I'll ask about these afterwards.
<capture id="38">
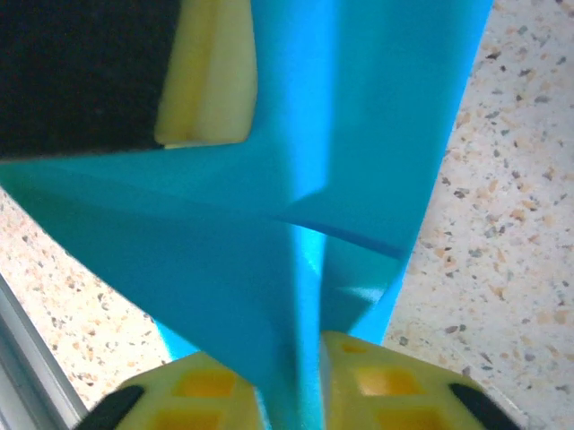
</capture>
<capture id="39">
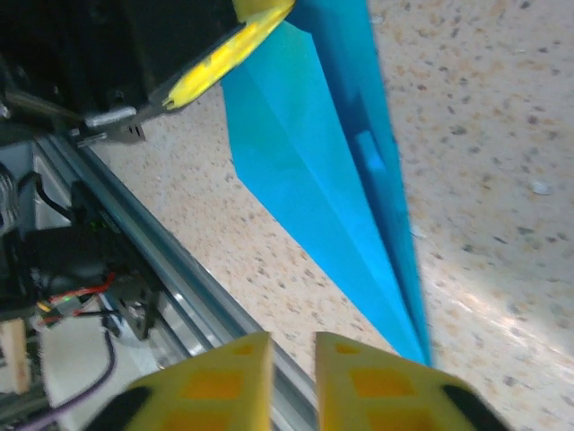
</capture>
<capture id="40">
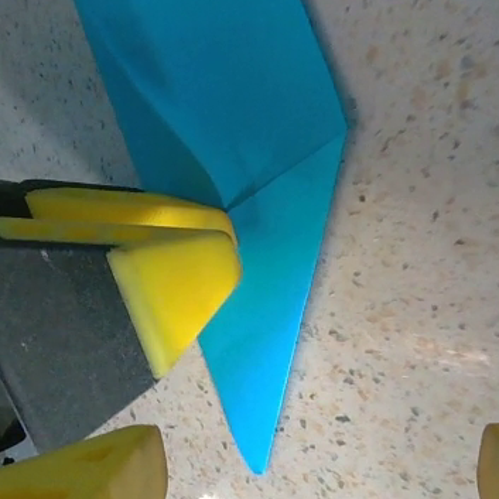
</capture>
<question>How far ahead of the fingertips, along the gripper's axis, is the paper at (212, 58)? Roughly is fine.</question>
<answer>114 millimetres</answer>
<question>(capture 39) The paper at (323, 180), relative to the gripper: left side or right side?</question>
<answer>Right</answer>
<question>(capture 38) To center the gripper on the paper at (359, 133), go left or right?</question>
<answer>Right</answer>
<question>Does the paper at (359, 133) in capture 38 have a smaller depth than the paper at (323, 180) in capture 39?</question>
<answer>Yes</answer>
